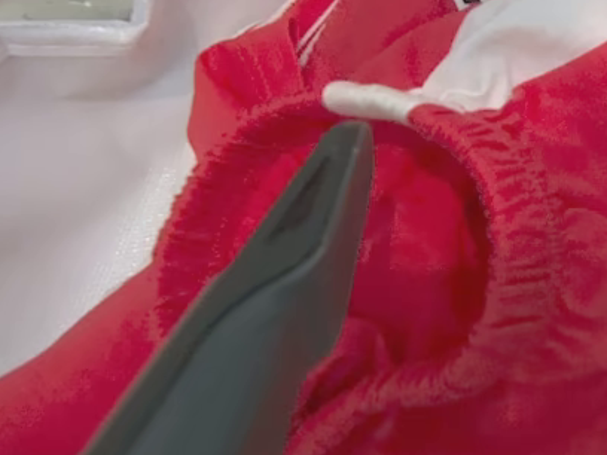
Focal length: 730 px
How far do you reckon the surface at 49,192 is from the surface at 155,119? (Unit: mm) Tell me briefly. Around 37mm.
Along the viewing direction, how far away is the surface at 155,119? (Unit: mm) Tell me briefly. The surface at 155,119 sits about 247mm away.
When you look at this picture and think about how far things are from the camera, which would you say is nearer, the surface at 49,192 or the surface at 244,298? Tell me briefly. The surface at 244,298 is closer to the camera.
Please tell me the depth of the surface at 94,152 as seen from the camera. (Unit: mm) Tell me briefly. It's about 242mm away.
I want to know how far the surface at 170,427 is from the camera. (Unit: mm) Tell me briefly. Roughly 73mm from the viewpoint.
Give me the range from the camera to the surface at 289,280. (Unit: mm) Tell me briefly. 88mm, roughly.
